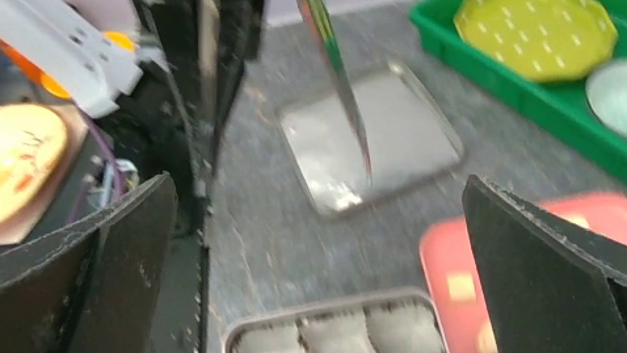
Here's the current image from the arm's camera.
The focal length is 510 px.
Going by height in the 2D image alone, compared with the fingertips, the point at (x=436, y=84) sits higher.
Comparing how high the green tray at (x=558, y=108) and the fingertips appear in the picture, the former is higher.
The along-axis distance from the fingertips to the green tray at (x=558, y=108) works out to 267 mm.
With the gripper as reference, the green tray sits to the right.
